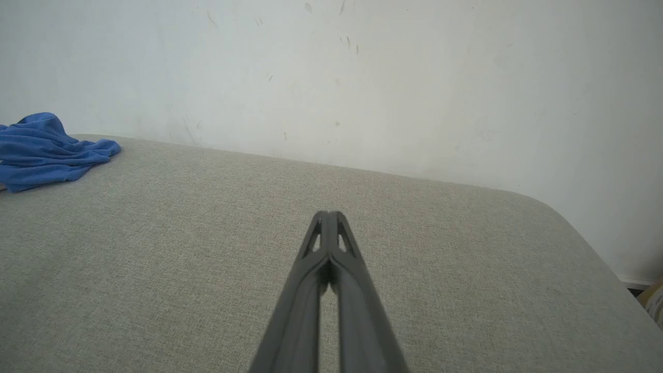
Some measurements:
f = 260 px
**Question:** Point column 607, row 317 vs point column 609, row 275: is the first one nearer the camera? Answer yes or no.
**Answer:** yes

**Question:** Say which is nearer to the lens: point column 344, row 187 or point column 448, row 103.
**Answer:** point column 344, row 187

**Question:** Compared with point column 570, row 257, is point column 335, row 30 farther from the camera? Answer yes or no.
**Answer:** yes

